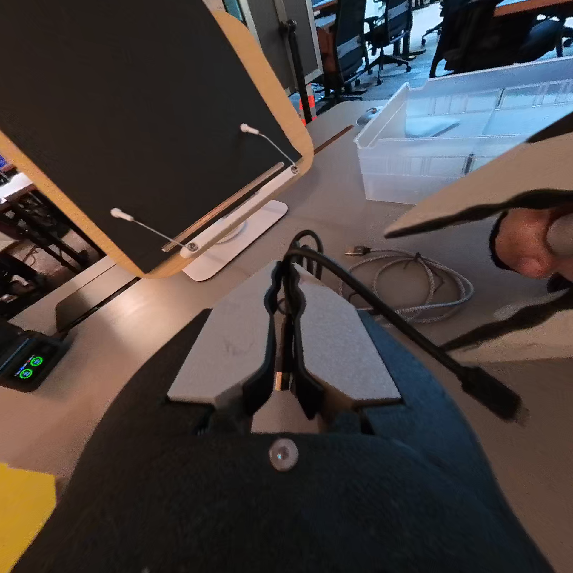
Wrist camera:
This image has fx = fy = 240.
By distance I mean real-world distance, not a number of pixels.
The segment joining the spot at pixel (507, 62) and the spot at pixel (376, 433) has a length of 222.9 cm.
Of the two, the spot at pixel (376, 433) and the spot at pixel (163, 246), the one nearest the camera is the spot at pixel (376, 433).
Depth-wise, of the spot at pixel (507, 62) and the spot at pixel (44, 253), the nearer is the spot at pixel (507, 62).
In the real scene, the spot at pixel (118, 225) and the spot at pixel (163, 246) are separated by 5.2 cm, point to point.
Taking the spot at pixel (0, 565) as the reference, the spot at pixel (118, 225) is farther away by 10.7 cm.
